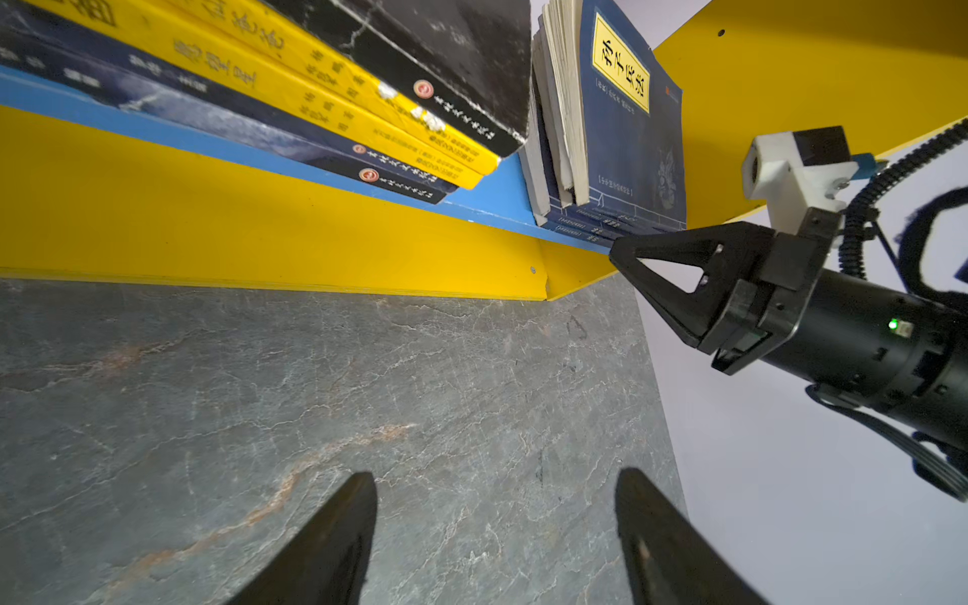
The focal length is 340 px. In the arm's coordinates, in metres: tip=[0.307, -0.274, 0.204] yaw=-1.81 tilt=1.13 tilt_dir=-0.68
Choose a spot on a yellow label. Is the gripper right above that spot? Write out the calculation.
Yellow label: at (616, 61)
Spot straight below the gripper: (287, 494)
Gap right in the image ≈ 0.094 m
Gap up in the image ≈ 0.259 m
Image right, in the arm's axes = (cos(yaw), sin(yaw)) = (cos(-1.81), sin(-1.81)) = (-0.237, -0.972)
Image up, in the arm's axes = (-sin(yaw), cos(yaw)) = (0.972, -0.237)
Move = gap right × image right + gap up × image up = 0.094 × (-0.237, -0.972) + 0.259 × (0.972, -0.237) = (0.229, -0.153) m
Target = tip + move = (0.307, -0.274) + (0.229, -0.153) = (0.536, -0.427) m
Length of the move = √(0.229² + (-0.153)²) = 0.275 m
Lined up (within 0.02 m)? 0.275 ≥ 0.02, so no
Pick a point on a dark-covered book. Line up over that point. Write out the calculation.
Dark-covered book: at (448, 51)
Spot straight below the gripper: (287, 494)
Gap right in the image ≈ -0.039 m, after correcting for the viewing angle (in raw pixels, the point is right of the landing spot)
Gap up in the image ≈ 0.118 m
Image right, in the arm's axes = (cos(yaw), sin(yaw)) = (cos(-1.81), sin(-1.81)) = (-0.237, -0.972)
Image up, in the arm's axes = (-sin(yaw), cos(yaw)) = (0.972, -0.237)
Move = gap right × image right + gap up × image up = -0.039 × (-0.237, -0.972) + 0.118 × (0.972, -0.237) = (0.124, 0.010) m
Target = tip + move = (0.307, -0.274) + (0.124, 0.010) = (0.431, -0.264) m
Length of the move = √(0.124² + 0.010²) = 0.124 m
Lined up already (within 0.02 m)? 0.124 ≥ 0.02, so no
